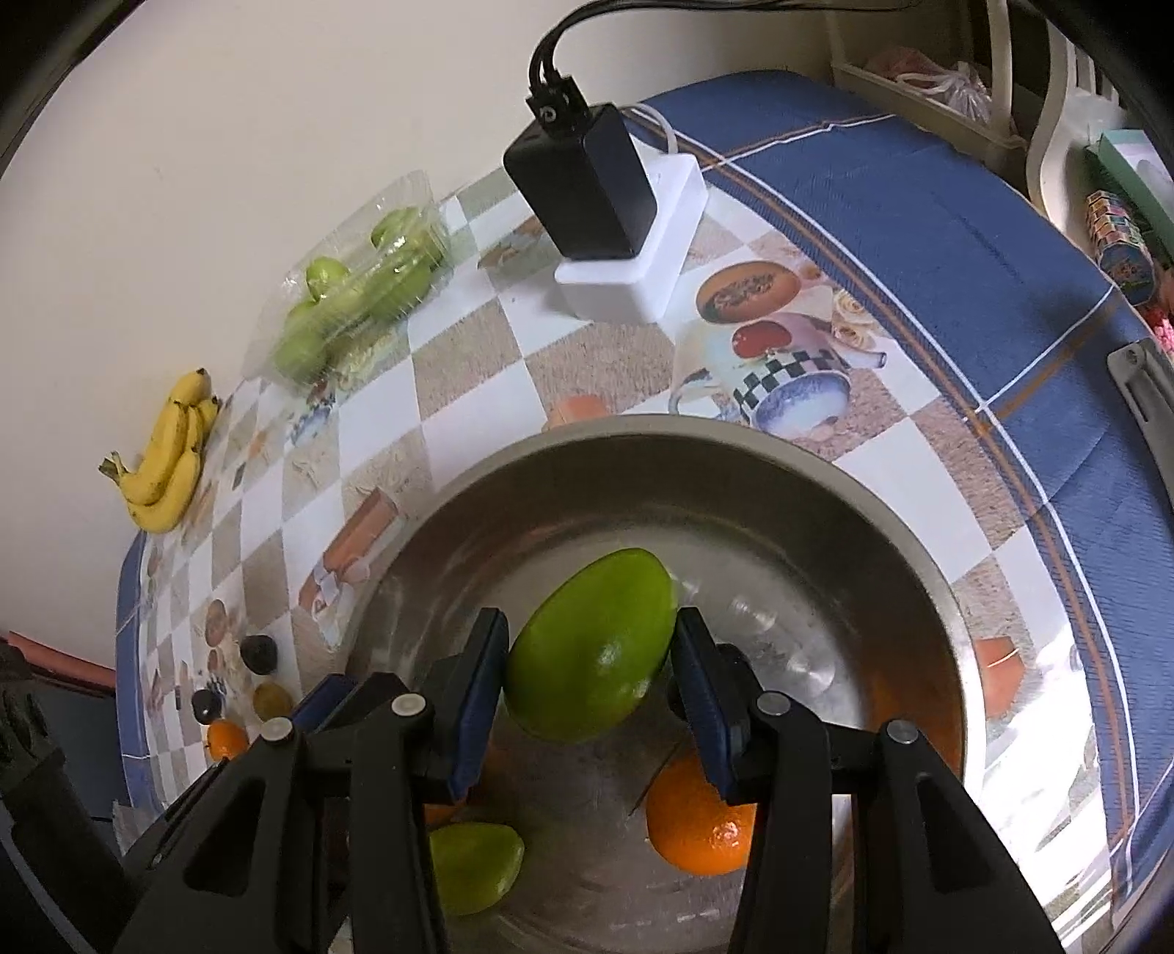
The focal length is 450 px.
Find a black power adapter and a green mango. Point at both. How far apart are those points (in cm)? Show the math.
Black power adapter: pixel (577, 166), depth: about 13.1 cm
Green mango: pixel (585, 660), depth: about 10.0 cm
Gap in the image plane: about 16.0 cm
Depth gap = 13.1 - 10.0 = 3.1 cm
Total distance = sqrt(gap in the image plane^2 + depth gap^2) = sqrt(16.0^2 + 3.1^2) = 16.3 cm
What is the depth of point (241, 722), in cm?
22.7
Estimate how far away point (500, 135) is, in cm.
29.8
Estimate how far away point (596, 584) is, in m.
0.11
